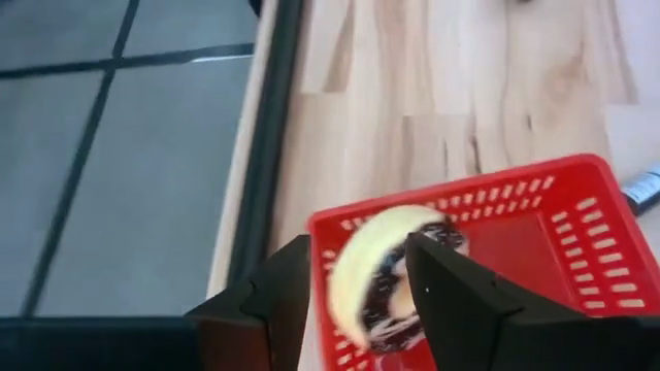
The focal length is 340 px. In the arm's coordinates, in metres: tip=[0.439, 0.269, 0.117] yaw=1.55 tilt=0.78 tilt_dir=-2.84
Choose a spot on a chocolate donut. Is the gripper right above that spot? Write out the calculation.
Chocolate donut: pixel (369, 298)
Where the gripper would land: (383, 265)
Error right in the image ≈ -0.008 m
Error up in the image ≈ -0.013 m
Image right, in the arm's axes = (cos(yaw), sin(yaw)) = (cos(1.55), sin(1.55)) = (0.021, 1.000)
Image up, in the arm's axes = (-sin(yaw), cos(yaw)) = (-1.000, 0.021)
Move = error right * image right + error up * image up = -0.008 * (0.021, 1.000) + (-0.013) * (-1.000, 0.021) = (0.013, -0.008) m
Goal = tip + move = (0.439, 0.269) + (0.013, -0.008) = (0.452, 0.261) m
Length of the move = sqrt(0.013^2 + (-0.008)^2) = 0.015 m
Lined up (within 0.02 m)? 0.015 < 0.02, so yes
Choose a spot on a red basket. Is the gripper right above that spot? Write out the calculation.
Red basket: pixel (541, 214)
Where the gripper would land: (383, 265)
Error right in the image ≈ 0.087 m
Error up in the image ≈ 0.038 m
Image right, in the arm's axes = (cos(yaw), sin(yaw)) = (cos(1.55), sin(1.55)) = (0.021, 1.000)
Image up, in the arm's axes = (-sin(yaw), cos(yaw)) = (-1.000, 0.021)
Move = error right * image right + error up * image up = 0.087 * (0.021, 1.000) + 0.038 * (-1.000, 0.021) = (-0.036, 0.088) m
Goal = tip + move = (0.439, 0.269) + (-0.036, 0.088) = (0.403, 0.357) m
Length of the move = sqrt((-0.036)^2 + 0.088^2) = 0.095 m
Lined up (within 0.02 m)? 0.095 >= 0.02, so no
